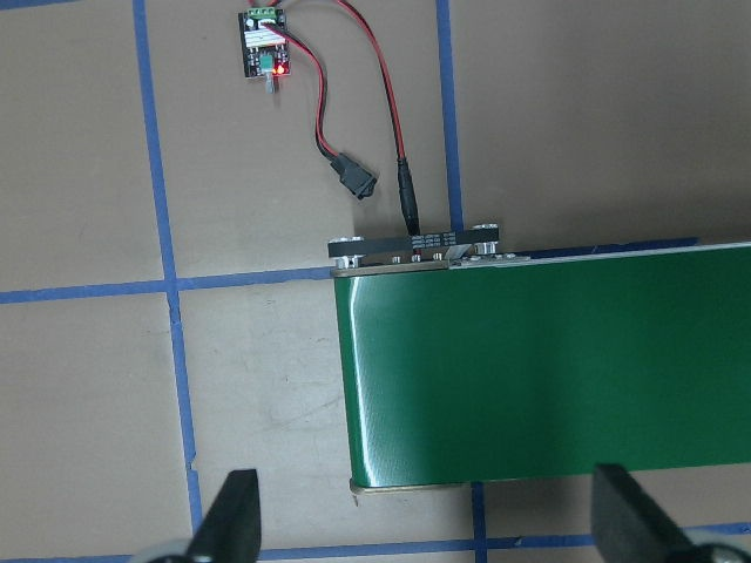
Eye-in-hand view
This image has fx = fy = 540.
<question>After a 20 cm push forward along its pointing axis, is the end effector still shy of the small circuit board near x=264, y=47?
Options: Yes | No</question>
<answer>Yes</answer>
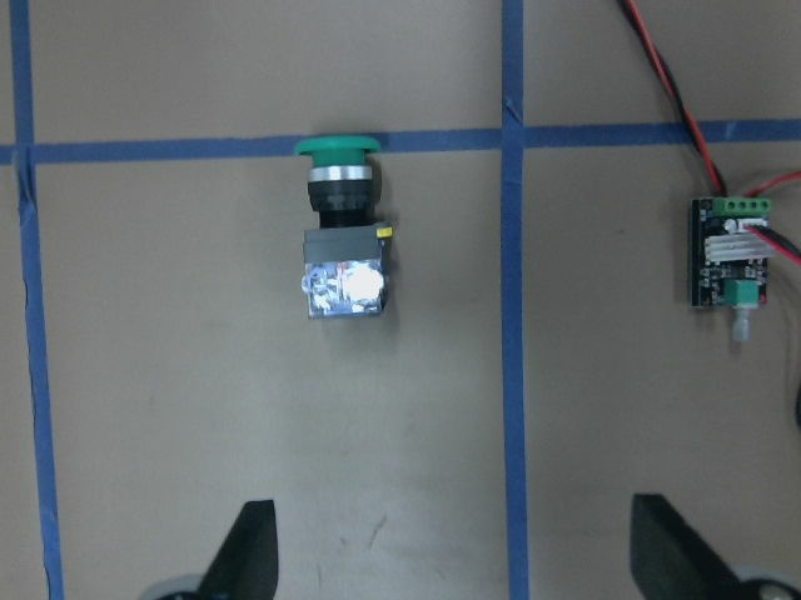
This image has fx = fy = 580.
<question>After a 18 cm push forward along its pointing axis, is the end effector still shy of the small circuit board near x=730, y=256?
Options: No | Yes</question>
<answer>No</answer>
